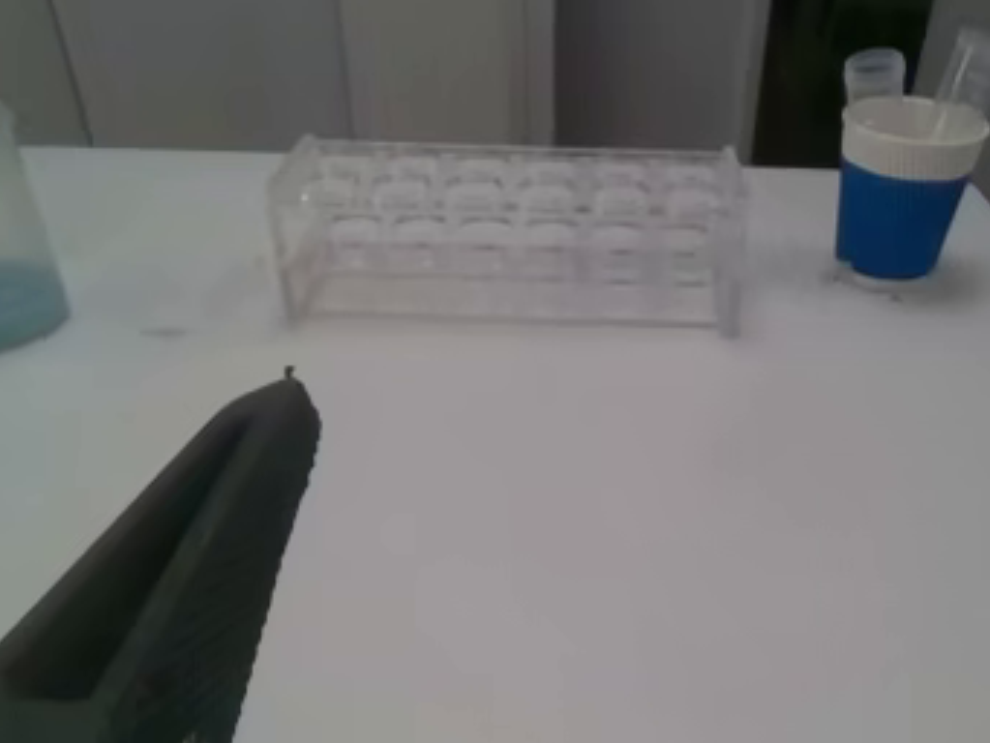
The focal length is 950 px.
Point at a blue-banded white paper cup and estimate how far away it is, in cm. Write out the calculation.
Position in the image: (913, 137)
Endpoints: (899, 281), (919, 99)
Size in the image = sqrt((919 - 899)^2 + (281 - 99)^2) = 183 px
Physical size ≈ 9.7 cm
Depth = focal length * physical size / size in the image = 950 * 9.7 / 183 = 50.4 cm
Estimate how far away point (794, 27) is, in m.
2.59
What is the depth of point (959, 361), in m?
0.48
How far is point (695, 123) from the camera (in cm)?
126.0
